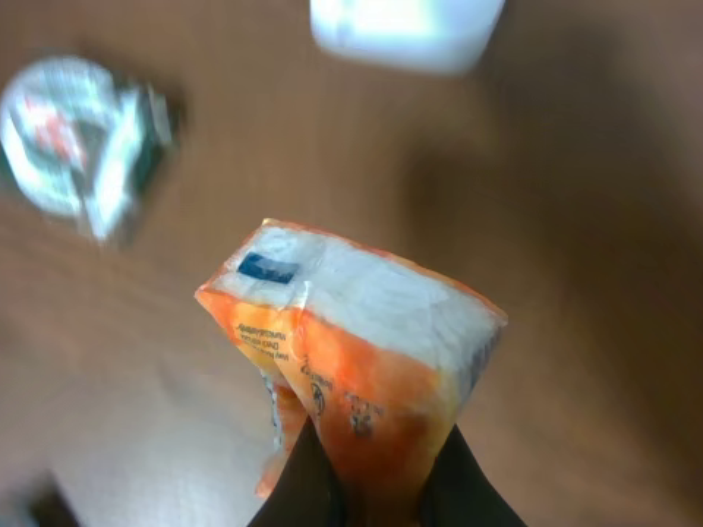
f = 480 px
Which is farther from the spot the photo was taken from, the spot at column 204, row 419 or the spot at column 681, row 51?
Looks like the spot at column 681, row 51.
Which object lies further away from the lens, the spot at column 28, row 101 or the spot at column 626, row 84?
The spot at column 626, row 84 is the farther one.
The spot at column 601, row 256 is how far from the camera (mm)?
About 248 millimetres from the camera.
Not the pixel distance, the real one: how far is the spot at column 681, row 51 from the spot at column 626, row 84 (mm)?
That's roughly 42 millimetres.
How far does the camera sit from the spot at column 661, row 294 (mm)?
Depth: 246 millimetres.
